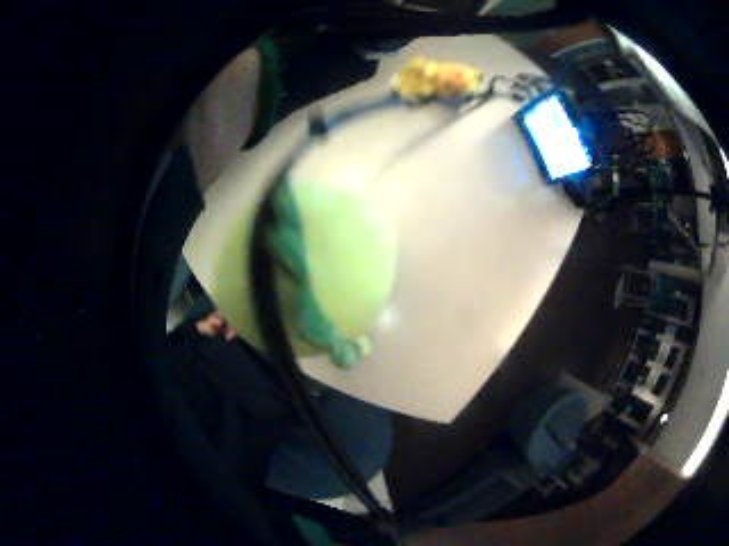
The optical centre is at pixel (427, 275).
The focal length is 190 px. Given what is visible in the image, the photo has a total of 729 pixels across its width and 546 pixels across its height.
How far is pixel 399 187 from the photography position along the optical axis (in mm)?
174

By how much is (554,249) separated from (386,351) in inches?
11.44

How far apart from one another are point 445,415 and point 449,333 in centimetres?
14.9

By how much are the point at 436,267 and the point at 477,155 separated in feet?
0.49

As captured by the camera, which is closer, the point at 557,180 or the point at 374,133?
the point at 374,133

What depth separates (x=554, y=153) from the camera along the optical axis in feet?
0.60

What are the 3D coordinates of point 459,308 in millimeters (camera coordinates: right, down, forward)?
(37, 38, 214)

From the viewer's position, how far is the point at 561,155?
0.18 m

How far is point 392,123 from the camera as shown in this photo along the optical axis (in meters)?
0.16

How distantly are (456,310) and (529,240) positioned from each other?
14.5 cm

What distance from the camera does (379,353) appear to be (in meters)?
0.19

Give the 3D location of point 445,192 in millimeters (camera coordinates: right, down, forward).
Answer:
(19, -91, 190)

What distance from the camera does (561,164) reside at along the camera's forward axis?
0.608 feet

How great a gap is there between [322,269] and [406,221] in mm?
95

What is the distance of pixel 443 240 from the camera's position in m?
0.20

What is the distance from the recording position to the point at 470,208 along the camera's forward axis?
202 mm

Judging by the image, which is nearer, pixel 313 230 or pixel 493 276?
pixel 313 230

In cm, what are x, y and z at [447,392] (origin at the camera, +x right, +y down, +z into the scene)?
(2.8, 16.4, 22.7)

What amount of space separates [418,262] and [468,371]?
166 millimetres

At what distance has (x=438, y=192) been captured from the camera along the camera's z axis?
7.40 inches
